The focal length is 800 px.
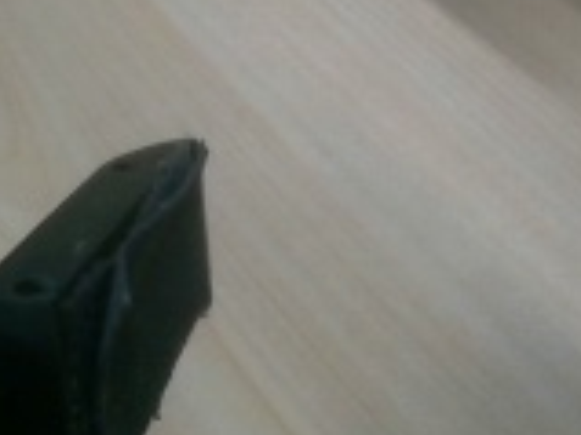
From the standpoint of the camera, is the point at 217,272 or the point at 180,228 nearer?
the point at 180,228

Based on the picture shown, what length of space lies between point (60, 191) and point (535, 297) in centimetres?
9.9

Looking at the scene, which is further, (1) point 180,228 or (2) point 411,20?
(2) point 411,20

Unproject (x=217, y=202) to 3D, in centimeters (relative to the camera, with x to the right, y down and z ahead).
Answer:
(-1.4, -0.3, 16.7)

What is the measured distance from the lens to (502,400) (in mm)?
142

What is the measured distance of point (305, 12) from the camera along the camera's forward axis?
0.598 feet

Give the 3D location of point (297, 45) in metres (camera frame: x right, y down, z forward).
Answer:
(0.002, -0.039, 0.179)

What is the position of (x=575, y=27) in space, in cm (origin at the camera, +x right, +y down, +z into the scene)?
(6.4, -4.3, 16.9)

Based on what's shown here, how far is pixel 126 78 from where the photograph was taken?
183mm

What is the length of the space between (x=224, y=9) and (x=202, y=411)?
9.0 centimetres

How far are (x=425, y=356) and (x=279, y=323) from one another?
0.093 ft

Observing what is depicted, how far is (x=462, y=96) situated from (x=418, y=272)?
41mm

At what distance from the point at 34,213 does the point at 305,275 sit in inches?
2.30

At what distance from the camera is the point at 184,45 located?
18.4 centimetres

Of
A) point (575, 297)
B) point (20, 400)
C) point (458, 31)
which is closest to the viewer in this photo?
point (20, 400)

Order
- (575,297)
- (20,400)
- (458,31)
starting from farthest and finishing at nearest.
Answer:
(458,31)
(575,297)
(20,400)

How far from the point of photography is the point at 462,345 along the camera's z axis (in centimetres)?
14.7

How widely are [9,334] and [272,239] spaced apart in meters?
0.094

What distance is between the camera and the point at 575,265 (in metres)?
0.148

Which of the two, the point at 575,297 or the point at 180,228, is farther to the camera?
the point at 575,297

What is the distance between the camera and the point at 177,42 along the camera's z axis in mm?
185

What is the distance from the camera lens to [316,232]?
0.527 ft

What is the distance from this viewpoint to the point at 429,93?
168 millimetres
